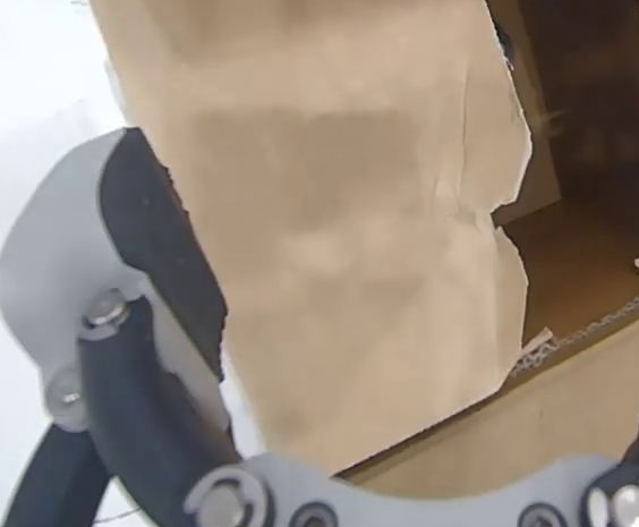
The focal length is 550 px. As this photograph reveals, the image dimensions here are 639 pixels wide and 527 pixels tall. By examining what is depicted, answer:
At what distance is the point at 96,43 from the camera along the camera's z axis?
308 mm

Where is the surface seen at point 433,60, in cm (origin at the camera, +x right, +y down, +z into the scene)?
(3.6, -6.6, 16.8)

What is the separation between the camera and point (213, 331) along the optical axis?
0.378 ft

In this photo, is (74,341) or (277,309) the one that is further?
(277,309)

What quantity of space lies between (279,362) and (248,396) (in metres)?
0.01

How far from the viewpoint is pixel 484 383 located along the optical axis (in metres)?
0.20

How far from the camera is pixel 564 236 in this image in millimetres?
309

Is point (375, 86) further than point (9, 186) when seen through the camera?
No

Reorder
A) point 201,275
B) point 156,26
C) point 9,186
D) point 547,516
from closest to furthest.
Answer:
1. point 547,516
2. point 201,275
3. point 156,26
4. point 9,186

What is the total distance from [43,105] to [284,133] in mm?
207

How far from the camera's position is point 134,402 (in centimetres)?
8.3

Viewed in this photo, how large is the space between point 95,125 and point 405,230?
21.6 centimetres

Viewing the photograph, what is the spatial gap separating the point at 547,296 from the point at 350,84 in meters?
0.15

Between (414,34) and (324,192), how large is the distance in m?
0.06

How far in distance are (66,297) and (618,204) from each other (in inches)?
11.88

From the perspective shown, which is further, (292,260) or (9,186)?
(9,186)

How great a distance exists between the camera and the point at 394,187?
0.572 feet

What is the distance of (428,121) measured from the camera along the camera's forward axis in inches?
6.76

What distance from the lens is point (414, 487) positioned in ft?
0.67

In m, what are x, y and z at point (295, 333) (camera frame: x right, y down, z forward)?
(-0.007, 0.021, 0.180)

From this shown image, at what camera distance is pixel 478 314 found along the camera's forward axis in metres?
0.19

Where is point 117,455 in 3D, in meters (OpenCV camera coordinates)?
(-0.026, 0.024, 0.082)

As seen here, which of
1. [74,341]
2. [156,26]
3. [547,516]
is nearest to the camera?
[547,516]
